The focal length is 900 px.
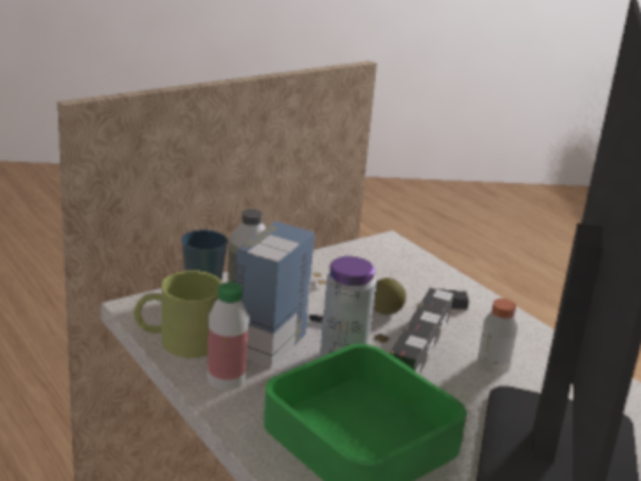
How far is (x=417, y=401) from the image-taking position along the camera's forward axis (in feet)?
3.663

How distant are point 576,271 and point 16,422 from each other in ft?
5.975

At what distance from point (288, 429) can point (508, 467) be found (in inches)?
9.68

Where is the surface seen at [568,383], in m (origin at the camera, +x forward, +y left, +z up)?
(1.006, -0.262, -0.152)

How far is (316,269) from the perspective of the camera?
4.719 feet

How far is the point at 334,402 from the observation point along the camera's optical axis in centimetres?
112.6

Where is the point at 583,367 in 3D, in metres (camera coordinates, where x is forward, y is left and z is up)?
(0.937, -0.260, -0.126)

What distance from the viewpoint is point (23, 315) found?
111.16 inches

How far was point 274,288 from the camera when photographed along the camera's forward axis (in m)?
1.131

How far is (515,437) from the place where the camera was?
42.81 inches

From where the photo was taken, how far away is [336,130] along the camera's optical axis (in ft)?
5.099

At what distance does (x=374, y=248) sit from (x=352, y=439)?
1.666ft

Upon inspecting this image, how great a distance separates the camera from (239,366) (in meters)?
1.126

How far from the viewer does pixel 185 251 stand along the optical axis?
1260mm

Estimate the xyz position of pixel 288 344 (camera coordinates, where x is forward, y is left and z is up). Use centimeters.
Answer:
(121.6, 4.4, -13.9)
